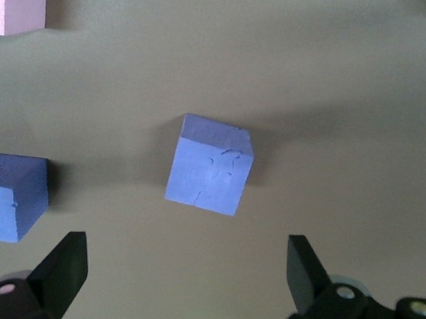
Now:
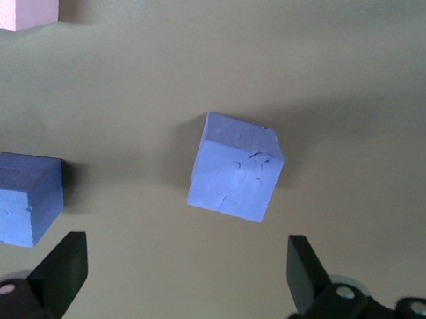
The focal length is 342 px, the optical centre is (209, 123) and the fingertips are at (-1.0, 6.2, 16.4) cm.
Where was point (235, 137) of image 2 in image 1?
[210, 136]
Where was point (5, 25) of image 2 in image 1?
out of view
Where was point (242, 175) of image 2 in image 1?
[216, 171]
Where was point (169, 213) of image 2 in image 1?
[149, 209]
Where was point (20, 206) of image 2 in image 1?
[6, 203]
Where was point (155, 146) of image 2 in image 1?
[136, 145]
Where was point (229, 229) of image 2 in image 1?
[207, 225]
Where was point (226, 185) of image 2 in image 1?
[200, 180]
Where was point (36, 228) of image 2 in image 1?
[21, 224]
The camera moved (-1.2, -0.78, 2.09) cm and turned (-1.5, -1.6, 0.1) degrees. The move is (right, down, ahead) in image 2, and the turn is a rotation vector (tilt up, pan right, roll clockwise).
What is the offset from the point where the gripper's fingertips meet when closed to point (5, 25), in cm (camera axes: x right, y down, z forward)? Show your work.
In image 1: out of view, so can't triangulate
Estimated depth ≈ 22.3 cm
Right of the camera = (x - centre x) · depth / focal length = (5 - 209) · 22.3 / 342 = -13.3 cm
Down from the camera = (y - centre y) · depth / focal length = (25 - 123) · 22.3 / 342 = -6.4 cm
From the fingertips = (right, down, depth) - fingertips = (-13.3, -6.4, 22.3) - (-1.0, 6.2, 16.4) = (-12.3, -12.6, 5.9) cm
Between the fingers? no
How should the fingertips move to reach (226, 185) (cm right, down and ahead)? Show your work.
In image 1: (200, 180)
Lens distortion: small
Without the rotation = (200, 180) rotated by (1.5, 1.6, -0.1) degrees = (210, 171)
Shift in x = 210 - 226 = -16 px
Pixels from centre = 210 - 209 = 1 px
Depth = (focal length · move right - pixels from centre · move ahead) / shift = (342 · (-1.2) - 1 · 2.09) / (-16) = (-410.4 - 2.09) / (-16) = -412.49 / (-16) = 25.8 cm
Right of the camera = (x - centre x) · depth / focal length = (226 - 209) · 25.8 / 342 = 1.3 cm
Down from the camera = (y - centre y) · depth / focal length = (185 - 123) · 25.8 / 342 = 4.7 cm
From the fingertips = (right, down, depth) - fingertips = (1.3, 4.7, 25.8) - (-1.0, 6.2, 16.4) = (2.3, -1.5, 9.4) cm
Between the fingers? no
